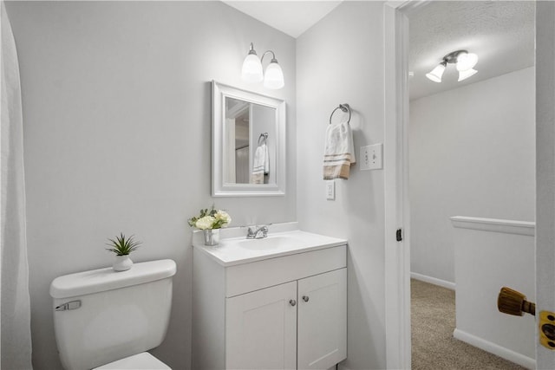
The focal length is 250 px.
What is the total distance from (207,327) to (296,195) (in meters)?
1.09

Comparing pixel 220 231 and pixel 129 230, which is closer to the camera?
pixel 129 230

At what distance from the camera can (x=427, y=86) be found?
2941 millimetres

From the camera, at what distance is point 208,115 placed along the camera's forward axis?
1.61 metres

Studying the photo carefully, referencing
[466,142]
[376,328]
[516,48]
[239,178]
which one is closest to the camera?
[376,328]

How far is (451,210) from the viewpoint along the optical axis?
118 inches

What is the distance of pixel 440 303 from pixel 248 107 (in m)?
2.66

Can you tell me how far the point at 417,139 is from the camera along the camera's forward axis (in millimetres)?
3338

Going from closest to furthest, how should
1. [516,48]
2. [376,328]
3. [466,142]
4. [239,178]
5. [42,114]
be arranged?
1. [42,114]
2. [376,328]
3. [239,178]
4. [516,48]
5. [466,142]

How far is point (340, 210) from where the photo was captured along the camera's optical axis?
1.64m

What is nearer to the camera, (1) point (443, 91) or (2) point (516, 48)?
(2) point (516, 48)

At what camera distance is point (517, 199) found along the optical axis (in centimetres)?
252

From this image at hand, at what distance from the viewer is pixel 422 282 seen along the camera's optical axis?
3186mm

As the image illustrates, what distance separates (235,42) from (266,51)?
0.24m

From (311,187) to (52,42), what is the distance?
1.62 meters

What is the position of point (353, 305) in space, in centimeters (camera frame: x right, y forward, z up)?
(46, 152, -73)

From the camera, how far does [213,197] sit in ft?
5.30

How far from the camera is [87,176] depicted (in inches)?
48.4

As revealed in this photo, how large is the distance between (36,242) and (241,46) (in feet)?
5.24

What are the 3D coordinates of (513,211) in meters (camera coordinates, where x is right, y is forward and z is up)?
(2.38, 2.54, -0.27)

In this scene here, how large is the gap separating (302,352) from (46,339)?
1.20m

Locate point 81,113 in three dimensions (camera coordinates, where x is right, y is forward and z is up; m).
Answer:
(-0.95, 1.22, 0.34)

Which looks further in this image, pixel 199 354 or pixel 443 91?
pixel 443 91
